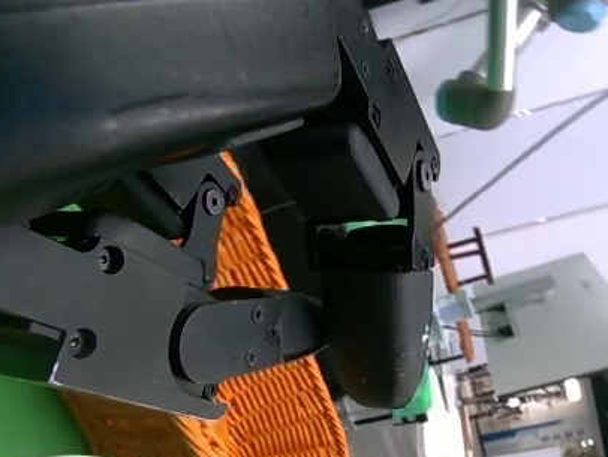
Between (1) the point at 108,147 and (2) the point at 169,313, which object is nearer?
(1) the point at 108,147

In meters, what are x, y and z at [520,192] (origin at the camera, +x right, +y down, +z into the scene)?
(0.726, -0.121, 1.936)

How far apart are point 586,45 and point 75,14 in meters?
1.997

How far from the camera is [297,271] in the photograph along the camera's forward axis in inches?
35.31

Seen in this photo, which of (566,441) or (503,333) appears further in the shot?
(566,441)

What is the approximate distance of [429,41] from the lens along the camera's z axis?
1.804m

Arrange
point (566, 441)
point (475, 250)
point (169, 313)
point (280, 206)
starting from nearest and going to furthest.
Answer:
point (169, 313)
point (280, 206)
point (475, 250)
point (566, 441)

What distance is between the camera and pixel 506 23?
4.206ft

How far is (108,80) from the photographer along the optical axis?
0.219ft

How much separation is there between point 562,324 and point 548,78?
0.882 meters

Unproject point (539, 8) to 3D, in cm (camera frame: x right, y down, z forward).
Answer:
(61.0, -56.9, 150.6)

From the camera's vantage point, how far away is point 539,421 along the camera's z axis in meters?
4.975

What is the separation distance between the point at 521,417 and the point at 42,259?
5.562 m

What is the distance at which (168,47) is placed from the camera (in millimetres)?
72

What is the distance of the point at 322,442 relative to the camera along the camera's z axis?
465 mm

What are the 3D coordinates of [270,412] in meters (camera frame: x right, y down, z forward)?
(-0.026, 0.144, 0.457)

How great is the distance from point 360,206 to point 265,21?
0.167 feet

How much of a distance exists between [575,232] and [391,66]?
80.51 inches

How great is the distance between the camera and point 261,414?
1.494ft

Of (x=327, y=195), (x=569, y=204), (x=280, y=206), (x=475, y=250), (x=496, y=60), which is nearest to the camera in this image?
(x=327, y=195)

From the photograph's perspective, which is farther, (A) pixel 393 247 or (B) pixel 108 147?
(A) pixel 393 247

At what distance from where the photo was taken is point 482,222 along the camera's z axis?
6.529ft

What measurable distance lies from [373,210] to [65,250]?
2.47 inches
